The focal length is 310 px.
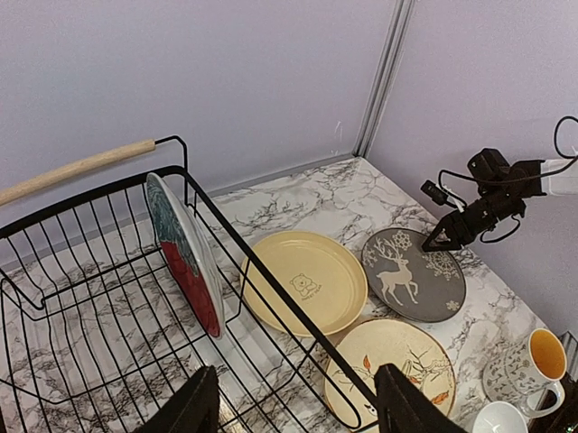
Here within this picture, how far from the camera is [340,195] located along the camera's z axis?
67.0cm

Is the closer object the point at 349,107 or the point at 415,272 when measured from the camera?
the point at 415,272

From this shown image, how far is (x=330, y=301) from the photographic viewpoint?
464mm

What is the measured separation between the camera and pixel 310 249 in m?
0.525

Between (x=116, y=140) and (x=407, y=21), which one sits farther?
(x=407, y=21)

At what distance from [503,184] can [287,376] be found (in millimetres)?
447

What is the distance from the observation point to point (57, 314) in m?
0.360

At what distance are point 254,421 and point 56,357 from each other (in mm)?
295

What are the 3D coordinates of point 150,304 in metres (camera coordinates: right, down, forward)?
(-0.214, 0.121, 0.407)

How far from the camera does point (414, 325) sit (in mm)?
458

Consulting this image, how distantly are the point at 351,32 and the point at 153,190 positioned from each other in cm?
51.6

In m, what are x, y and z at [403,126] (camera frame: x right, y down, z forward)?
(0.274, -0.243, 0.711)

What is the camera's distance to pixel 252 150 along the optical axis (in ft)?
2.059

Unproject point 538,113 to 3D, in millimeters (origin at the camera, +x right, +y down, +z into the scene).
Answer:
(466, -210, 427)

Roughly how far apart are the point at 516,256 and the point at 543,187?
0.253 metres

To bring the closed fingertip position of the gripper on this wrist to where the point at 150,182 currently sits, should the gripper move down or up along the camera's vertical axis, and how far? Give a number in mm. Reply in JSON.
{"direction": "up", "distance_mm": 101}

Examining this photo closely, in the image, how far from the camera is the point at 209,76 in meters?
0.463

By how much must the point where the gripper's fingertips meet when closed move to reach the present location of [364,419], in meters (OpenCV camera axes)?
(0.088, 0.199, 0.235)

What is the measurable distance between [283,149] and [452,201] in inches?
15.10

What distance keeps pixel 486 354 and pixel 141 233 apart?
0.651 meters

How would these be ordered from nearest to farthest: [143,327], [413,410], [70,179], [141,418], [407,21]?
[413,410] < [141,418] < [143,327] < [70,179] < [407,21]

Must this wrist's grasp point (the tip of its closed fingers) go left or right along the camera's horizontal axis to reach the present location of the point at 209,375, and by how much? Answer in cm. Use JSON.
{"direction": "left", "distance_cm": 2.8}

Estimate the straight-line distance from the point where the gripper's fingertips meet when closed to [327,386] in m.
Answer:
0.303

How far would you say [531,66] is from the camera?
1.325 ft

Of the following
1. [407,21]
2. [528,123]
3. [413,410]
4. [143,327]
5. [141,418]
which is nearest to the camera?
[413,410]

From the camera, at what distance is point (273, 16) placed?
449 mm

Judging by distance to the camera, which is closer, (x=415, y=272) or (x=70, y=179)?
(x=70, y=179)
